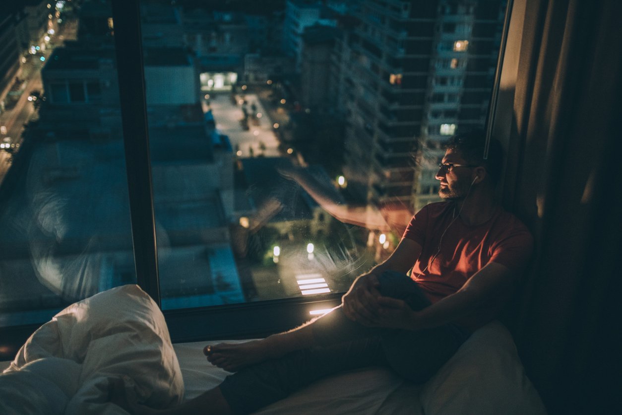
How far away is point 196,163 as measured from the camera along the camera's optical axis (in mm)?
2680

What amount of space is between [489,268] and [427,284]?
0.93 feet

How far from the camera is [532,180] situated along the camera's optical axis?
1753 millimetres

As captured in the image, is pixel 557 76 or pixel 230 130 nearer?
pixel 557 76

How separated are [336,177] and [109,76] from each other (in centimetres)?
125

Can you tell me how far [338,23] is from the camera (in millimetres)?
2365

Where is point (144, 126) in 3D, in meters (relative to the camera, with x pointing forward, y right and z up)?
(1.96, -0.66, 0.32)

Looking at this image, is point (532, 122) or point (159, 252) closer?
point (532, 122)

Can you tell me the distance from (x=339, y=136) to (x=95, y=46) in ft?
4.10

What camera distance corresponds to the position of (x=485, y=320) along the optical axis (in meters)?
1.69

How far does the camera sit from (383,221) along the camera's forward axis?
117 inches

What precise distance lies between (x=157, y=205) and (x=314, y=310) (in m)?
0.98

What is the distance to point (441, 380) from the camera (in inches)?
58.6

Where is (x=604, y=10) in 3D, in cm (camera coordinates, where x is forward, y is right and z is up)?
(151, 89, 60)

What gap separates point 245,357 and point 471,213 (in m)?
0.93

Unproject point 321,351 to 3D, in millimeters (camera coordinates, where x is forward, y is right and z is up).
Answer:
(1635, 35, -473)

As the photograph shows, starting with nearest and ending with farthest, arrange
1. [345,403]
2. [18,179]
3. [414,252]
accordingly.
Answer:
[345,403] → [414,252] → [18,179]

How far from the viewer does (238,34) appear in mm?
2260

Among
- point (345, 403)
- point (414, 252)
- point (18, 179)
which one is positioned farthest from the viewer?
point (18, 179)

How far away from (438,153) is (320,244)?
86cm

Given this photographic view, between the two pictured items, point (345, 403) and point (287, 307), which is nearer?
point (345, 403)

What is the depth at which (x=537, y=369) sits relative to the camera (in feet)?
5.96

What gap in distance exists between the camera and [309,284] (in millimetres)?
2674
